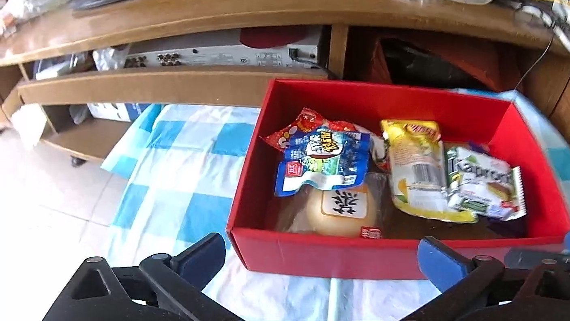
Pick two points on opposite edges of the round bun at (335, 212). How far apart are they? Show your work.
True size ≈ 5.3 cm
Edge pixels: (307, 215), (376, 209)
Size in pixels = √((376 − 307)² + (215 − 209)²) = 69 px
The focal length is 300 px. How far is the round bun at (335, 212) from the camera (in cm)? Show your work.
Distance from the camera = focal length × true size ÷ size in pixels = 300 × 5.3 ÷ 69 = 23.0 cm
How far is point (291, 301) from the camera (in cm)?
22.9
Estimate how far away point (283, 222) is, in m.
0.235
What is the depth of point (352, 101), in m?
0.324
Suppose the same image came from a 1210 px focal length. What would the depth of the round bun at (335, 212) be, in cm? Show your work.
Distance from the camera = focal length × true size ÷ size in pixels = 1210 × 5.3 ÷ 69 = 92.9 cm
